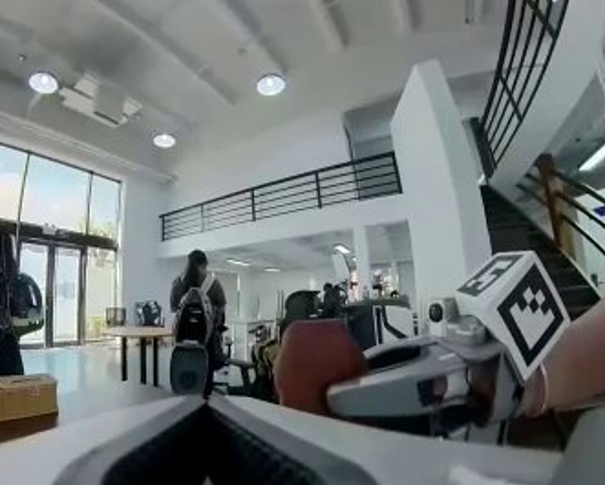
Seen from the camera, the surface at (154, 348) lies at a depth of 3.1 m.
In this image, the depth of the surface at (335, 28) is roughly 4.9 m.
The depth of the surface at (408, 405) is 0.2 m.
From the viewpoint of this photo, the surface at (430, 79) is 1.4 m away.
